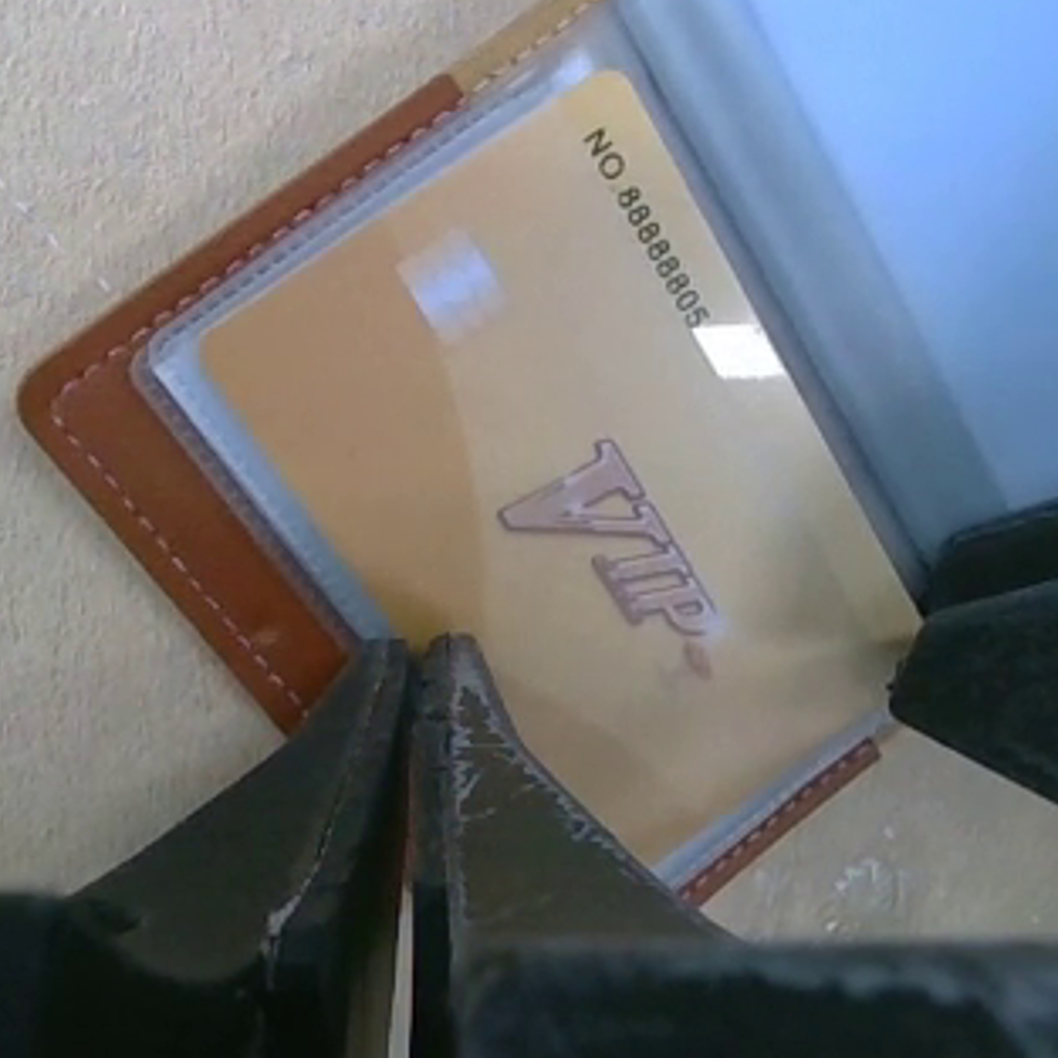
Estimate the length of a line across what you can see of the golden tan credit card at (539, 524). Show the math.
True size ≈ 5.3 cm
Edge pixels: (392, 621), (779, 367)
Apparent size = √((779 − 392)² + (621 − 367)²) = 463 px
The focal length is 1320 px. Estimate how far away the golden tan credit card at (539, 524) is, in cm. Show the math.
Depth = focal length × true size ÷ apparent size = 1320 × 5.3 ÷ 463 = 15.1 cm
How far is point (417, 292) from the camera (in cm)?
13.9
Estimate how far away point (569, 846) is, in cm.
8.6
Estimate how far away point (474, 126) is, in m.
0.140
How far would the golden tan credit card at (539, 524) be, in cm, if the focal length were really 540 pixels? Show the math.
Depth = focal length × true size ÷ apparent size = 540 × 5.3 ÷ 463 = 6.2 cm
